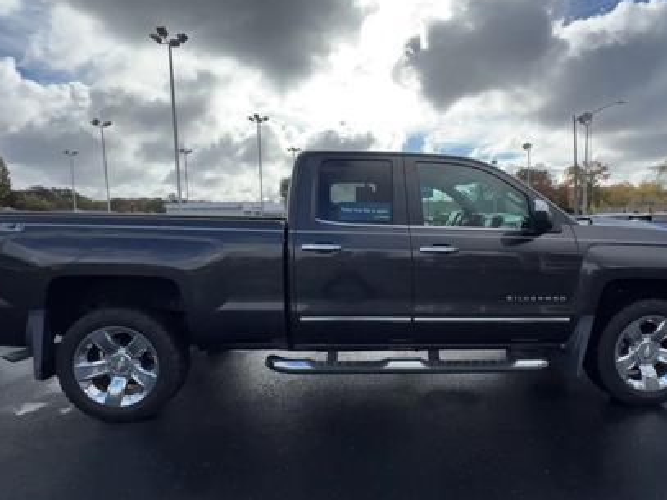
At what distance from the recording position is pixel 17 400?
4.49 metres

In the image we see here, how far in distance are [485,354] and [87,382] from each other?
152 inches

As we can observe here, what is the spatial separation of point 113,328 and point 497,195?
10.6 feet

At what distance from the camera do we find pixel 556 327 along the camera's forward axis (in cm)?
379

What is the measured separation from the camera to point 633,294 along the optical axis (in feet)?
13.1

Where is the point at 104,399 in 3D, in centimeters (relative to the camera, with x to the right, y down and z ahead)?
(-180, 118, 393)

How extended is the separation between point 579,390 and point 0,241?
4964mm

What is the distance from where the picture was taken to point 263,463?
3212 mm

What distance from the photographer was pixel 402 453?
3.26m

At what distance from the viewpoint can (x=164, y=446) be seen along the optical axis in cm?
349

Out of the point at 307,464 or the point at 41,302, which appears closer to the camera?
the point at 307,464

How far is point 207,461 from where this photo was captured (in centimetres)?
326

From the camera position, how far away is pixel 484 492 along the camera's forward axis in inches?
109

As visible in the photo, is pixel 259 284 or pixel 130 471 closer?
pixel 130 471

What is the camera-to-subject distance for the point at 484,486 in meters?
2.83

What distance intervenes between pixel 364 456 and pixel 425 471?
432 millimetres

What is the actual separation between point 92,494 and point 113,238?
178 centimetres

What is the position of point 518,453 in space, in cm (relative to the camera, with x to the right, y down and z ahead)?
(127, 139, 320)

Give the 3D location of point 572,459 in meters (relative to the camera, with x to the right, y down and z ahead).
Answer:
(1.59, 1.39, 3.08)

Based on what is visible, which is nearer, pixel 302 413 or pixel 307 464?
pixel 307 464

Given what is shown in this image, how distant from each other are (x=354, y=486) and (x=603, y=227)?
2.80 m
